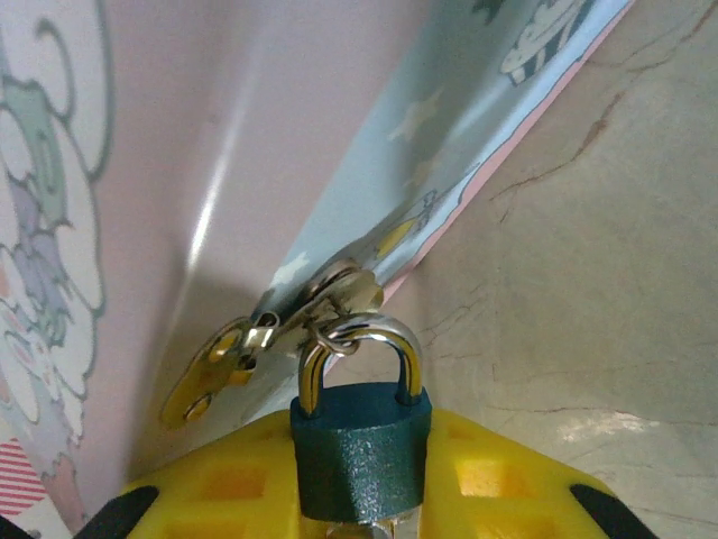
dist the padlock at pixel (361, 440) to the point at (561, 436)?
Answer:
~0.057 meters
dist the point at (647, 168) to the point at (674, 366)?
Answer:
~0.037 meters
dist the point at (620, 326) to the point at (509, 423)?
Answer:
~0.038 meters
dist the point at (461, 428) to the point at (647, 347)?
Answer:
~0.040 meters
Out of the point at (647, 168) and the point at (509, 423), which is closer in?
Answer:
the point at (647, 168)
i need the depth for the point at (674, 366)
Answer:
~0.082 meters
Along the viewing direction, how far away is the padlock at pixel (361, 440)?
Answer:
~0.071 meters
